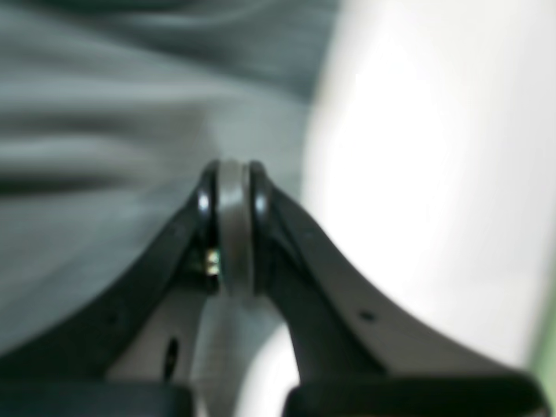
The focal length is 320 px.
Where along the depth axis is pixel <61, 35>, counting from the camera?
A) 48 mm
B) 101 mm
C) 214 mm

B

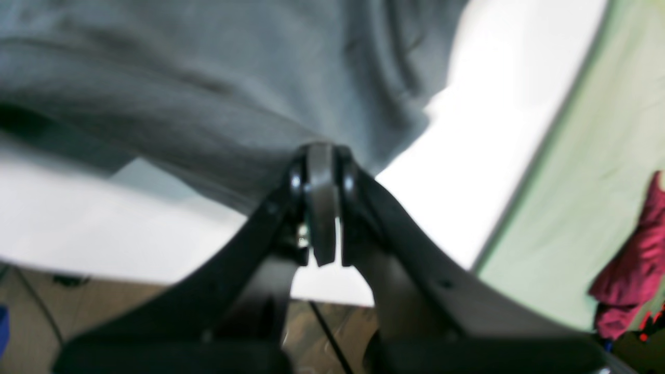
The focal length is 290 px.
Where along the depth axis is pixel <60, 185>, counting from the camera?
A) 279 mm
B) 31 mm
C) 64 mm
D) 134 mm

D

